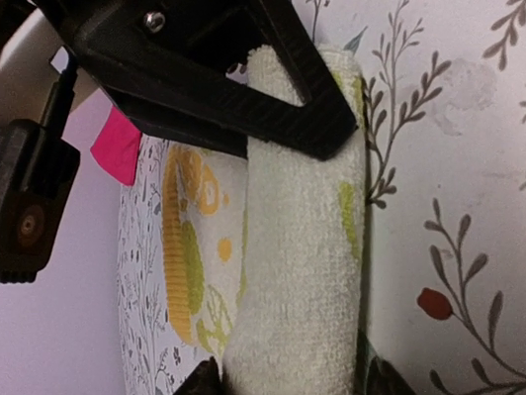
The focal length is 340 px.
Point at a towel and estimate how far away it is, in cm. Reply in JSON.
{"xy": [290, 350], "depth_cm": 8.6}
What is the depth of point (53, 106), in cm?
9.5
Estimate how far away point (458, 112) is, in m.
0.083
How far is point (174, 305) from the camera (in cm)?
18.9
